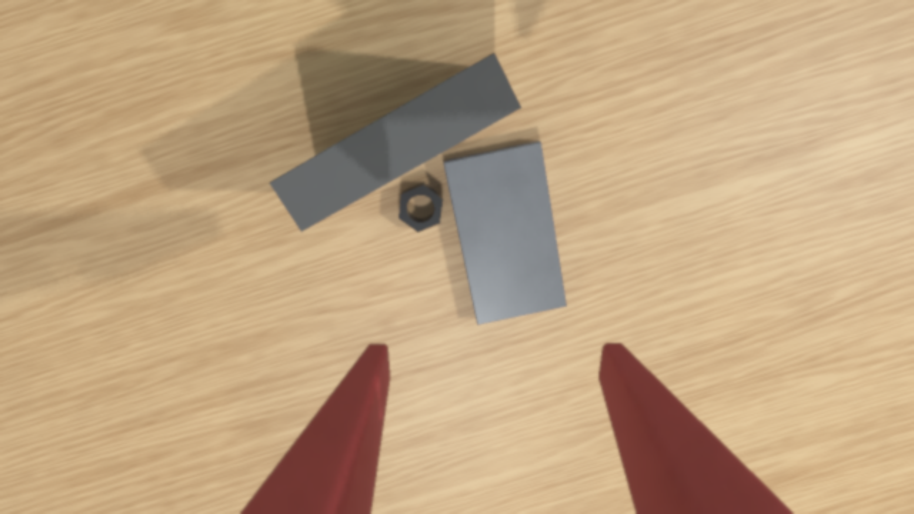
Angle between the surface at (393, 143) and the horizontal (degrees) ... 0
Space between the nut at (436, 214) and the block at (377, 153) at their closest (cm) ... 2
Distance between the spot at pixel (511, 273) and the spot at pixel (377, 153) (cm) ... 14
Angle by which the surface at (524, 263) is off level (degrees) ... 0
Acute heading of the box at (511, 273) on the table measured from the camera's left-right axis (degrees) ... 78
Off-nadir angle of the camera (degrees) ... 16
